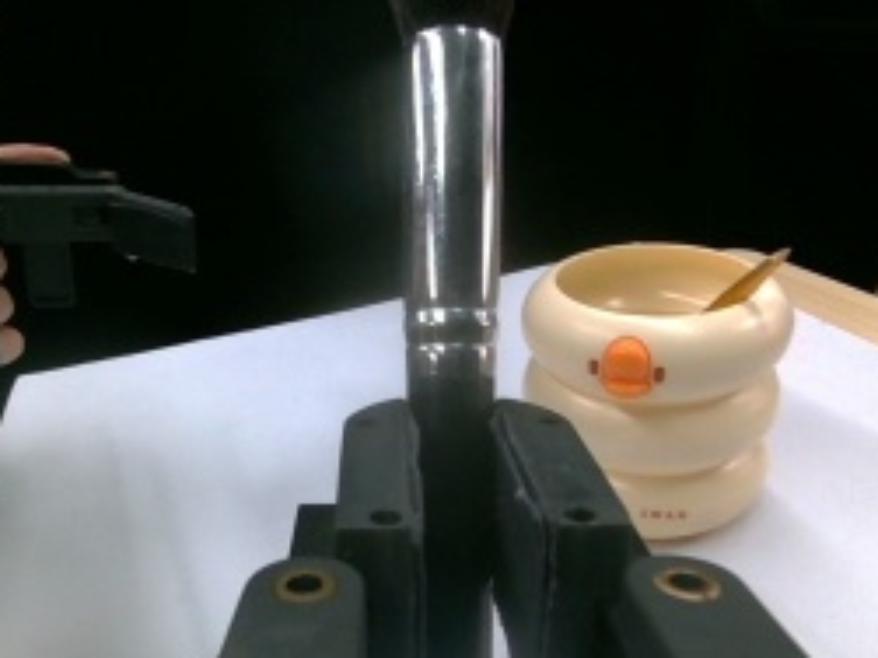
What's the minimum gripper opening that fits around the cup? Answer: 0.098 meters.
